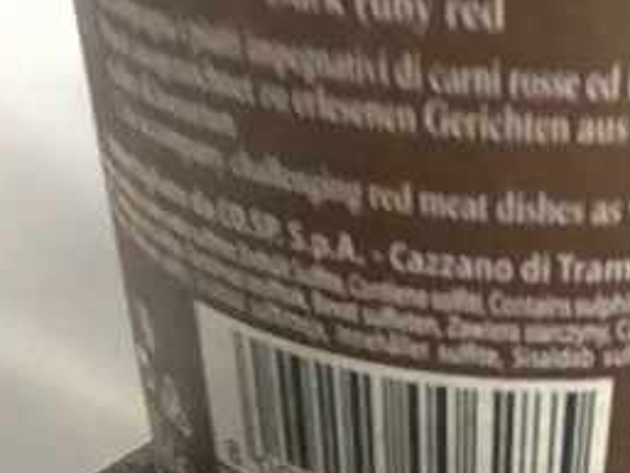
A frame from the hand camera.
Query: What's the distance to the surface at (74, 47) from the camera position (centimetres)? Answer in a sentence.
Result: From where the picture was taken, the surface at (74, 47) is about 20.3 centimetres away.
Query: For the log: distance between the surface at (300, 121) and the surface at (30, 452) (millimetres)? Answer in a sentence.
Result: A string stretched from the surface at (300, 121) to the surface at (30, 452) would measure 129 millimetres.
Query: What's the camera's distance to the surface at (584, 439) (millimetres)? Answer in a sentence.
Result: From the viewpoint of this photo, the surface at (584, 439) is 67 millimetres away.
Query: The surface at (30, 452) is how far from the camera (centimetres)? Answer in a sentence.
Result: Relative to the camera, the surface at (30, 452) sits at a depth of 17.7 centimetres.
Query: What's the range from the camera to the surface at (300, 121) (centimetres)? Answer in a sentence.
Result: The surface at (300, 121) lies at roughly 6.3 centimetres from the camera.
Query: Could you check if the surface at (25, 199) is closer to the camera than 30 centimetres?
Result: Yes.
